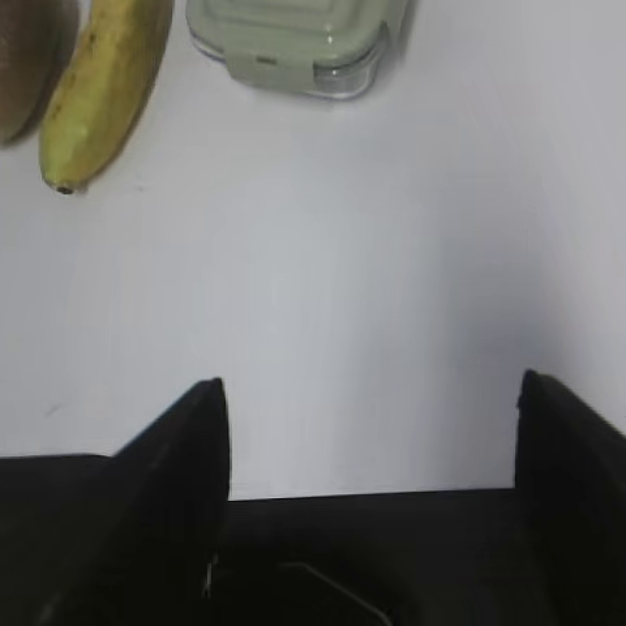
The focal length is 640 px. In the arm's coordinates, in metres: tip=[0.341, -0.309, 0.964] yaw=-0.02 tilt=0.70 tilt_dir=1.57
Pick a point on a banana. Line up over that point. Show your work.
Banana: pixel (107, 86)
Going straight down, the gripper lands at: (368, 451)
Offset right in the image ≈ -0.136 m
Offset up in the image ≈ 0.186 m
Image right, in the arm's axes = (cos(yaw), sin(yaw)) = (cos(-0.02), sin(-0.02)) = (1.000, -0.020)
Image up, in the arm's axes = (-sin(yaw), cos(yaw)) = (0.020, 1.000)
Move = offset right · image right + offset up · image up = -0.136 · (1.000, -0.020) + 0.186 · (0.020, 1.000) = (-0.132, 0.189) m
Goal = tip + move = (0.341, -0.309) + (-0.132, 0.189) = (0.209, -0.120) m
Length of the move = √((-0.132)² + 0.189²) = 0.231 m
Lined up already (within 0.02 m)? 0.231 ≥ 0.02, so no
